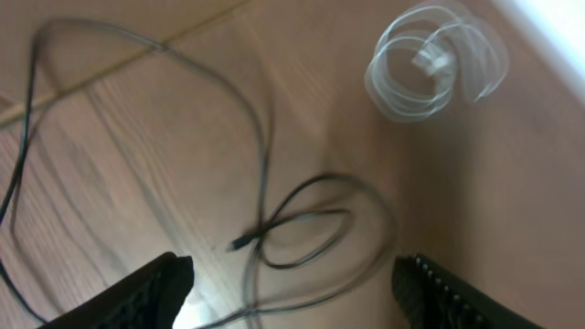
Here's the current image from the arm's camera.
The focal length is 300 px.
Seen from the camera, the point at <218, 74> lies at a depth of 347 mm.
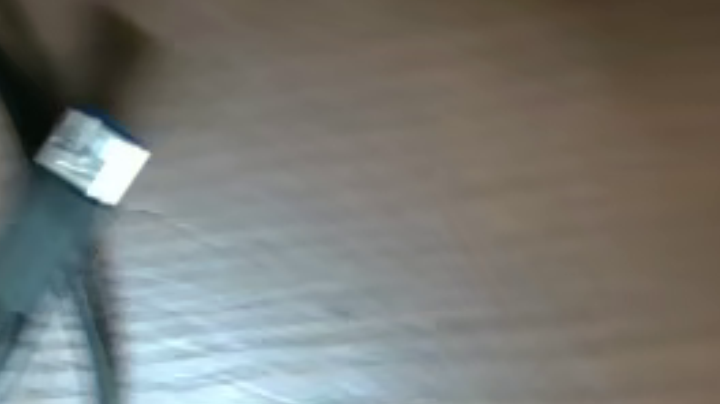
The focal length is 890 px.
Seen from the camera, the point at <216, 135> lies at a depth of 171 mm.
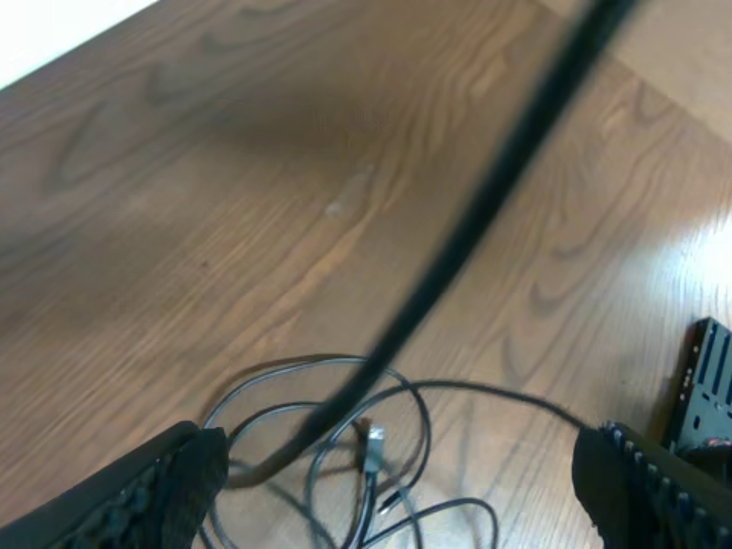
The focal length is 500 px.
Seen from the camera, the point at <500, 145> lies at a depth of 619 mm.
